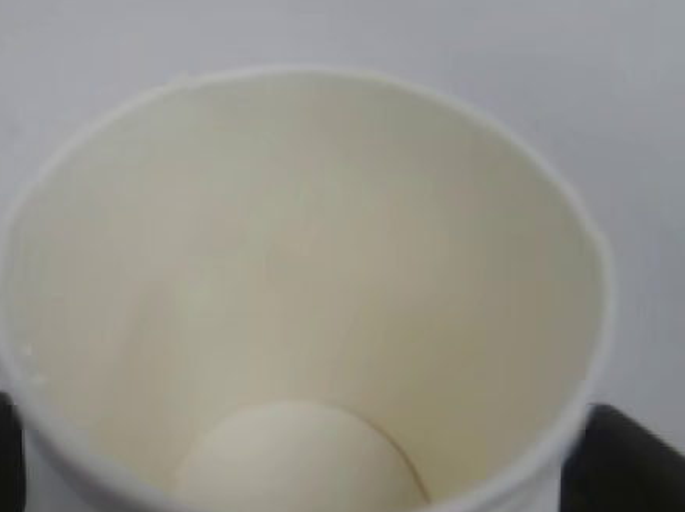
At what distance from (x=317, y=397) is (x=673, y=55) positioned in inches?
7.75

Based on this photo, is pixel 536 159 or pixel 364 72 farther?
pixel 364 72

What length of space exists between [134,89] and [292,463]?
147 mm

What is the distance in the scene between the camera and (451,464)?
0.478 feet

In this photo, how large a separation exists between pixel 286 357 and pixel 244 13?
177mm

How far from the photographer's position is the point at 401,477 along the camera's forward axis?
0.158 metres

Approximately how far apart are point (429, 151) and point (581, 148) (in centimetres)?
13.5

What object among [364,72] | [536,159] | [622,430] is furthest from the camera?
[364,72]

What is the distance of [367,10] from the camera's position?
0.967ft

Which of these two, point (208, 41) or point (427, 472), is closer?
point (427, 472)

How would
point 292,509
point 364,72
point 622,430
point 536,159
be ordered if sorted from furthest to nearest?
point 364,72, point 536,159, point 292,509, point 622,430

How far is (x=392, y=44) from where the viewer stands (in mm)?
278

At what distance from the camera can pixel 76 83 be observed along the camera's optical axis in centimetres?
25.0

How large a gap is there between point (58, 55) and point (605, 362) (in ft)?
0.665

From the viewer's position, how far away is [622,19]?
297 mm

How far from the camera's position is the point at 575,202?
219 millimetres

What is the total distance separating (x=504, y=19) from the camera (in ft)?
0.963

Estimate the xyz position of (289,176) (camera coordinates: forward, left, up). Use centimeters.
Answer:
(12.8, 0.9, 1.4)

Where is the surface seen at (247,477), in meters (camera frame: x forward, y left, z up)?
(0.155, 0.019, -0.045)

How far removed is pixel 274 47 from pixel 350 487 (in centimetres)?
17.1

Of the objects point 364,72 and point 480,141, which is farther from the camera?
point 364,72

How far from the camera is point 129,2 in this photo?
291 mm

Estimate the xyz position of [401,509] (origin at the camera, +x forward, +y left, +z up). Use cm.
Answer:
(15.3, -1.1, -5.0)
